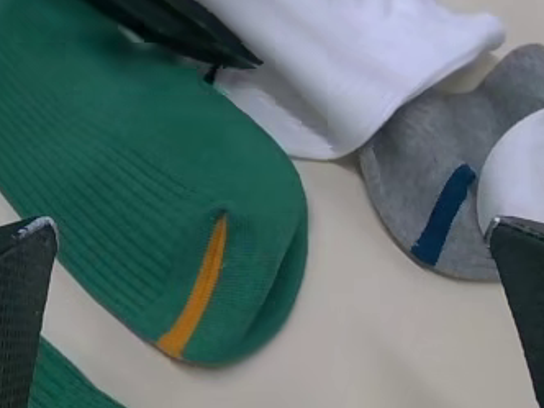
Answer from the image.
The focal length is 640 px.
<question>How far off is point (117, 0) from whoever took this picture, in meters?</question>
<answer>I'd estimate 0.231 meters.</answer>
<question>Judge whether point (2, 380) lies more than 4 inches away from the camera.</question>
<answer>no</answer>
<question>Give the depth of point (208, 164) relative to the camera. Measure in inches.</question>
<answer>It's roughly 8.5 inches from the lens.</answer>
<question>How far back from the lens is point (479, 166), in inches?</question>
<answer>It's roughly 8.8 inches from the lens.</answer>
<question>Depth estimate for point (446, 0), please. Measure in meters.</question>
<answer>Maybe 0.295 meters.</answer>
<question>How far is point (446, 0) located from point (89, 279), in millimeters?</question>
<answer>~206 millimeters</answer>
